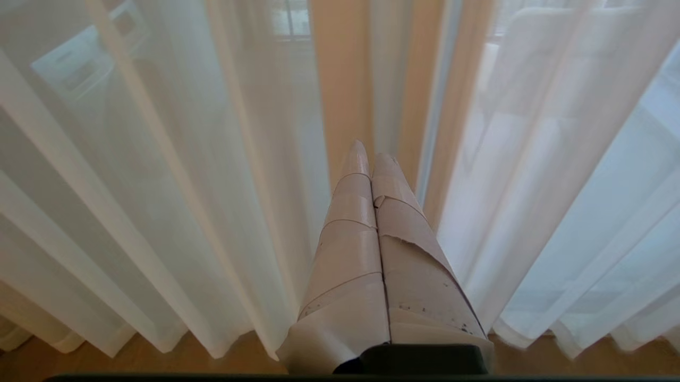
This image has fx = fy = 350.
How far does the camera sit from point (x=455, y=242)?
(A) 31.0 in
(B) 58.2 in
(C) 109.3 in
(A) 31.0 in
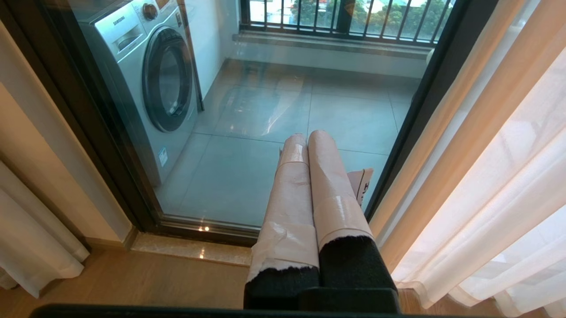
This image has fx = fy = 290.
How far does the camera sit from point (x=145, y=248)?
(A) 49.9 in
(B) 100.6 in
(A) 49.9 in
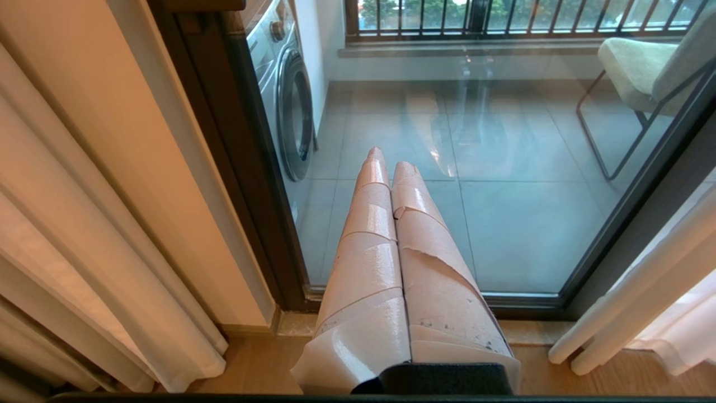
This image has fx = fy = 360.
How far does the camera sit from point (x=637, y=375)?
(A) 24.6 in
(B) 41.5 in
(B) 41.5 in
